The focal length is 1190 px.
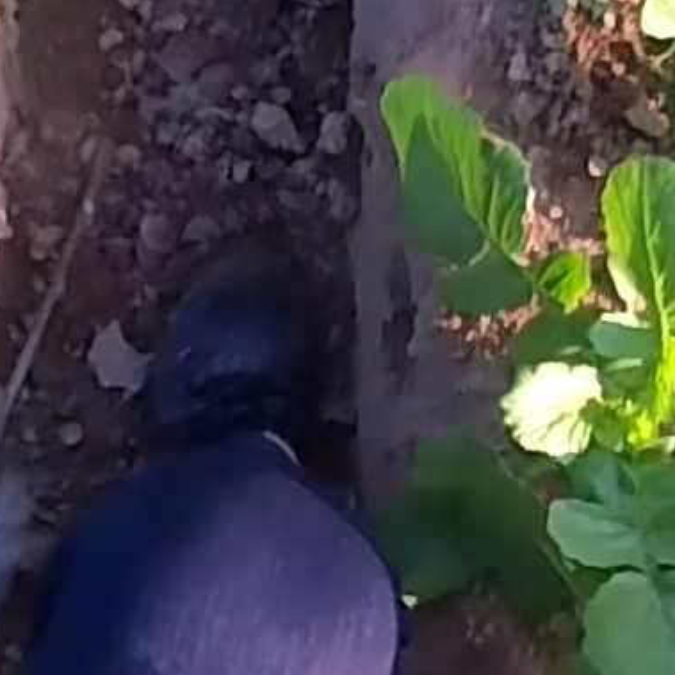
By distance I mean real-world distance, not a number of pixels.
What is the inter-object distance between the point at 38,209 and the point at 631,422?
36.9cm

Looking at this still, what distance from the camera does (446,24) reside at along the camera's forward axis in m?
0.583

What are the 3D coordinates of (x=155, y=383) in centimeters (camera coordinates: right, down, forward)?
(-10.6, 2.7, 70.1)

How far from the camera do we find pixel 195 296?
0.701m

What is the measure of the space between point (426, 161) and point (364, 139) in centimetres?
11.6

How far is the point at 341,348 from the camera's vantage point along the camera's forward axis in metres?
0.709

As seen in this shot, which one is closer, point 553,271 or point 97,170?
point 553,271

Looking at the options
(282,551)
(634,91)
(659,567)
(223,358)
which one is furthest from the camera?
(223,358)

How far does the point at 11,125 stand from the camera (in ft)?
2.327

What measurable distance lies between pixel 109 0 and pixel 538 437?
1.278 ft

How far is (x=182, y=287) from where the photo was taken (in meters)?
0.718

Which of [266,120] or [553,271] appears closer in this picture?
[553,271]

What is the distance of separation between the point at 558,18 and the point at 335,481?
0.303 m

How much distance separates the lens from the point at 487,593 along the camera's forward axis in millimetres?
590

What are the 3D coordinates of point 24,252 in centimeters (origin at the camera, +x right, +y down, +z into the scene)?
(-18.8, -5.1, 71.7)

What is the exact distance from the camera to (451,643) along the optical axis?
0.596 m

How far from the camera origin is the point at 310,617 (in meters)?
0.295

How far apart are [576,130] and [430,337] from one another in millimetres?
127

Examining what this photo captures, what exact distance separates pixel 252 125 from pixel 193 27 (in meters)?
0.070

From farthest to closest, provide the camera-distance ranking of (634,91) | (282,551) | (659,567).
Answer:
(634,91) > (659,567) > (282,551)

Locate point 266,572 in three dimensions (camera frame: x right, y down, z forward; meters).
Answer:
(-0.018, 0.058, 0.297)

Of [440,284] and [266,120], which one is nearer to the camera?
[440,284]

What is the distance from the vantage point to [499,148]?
533 mm
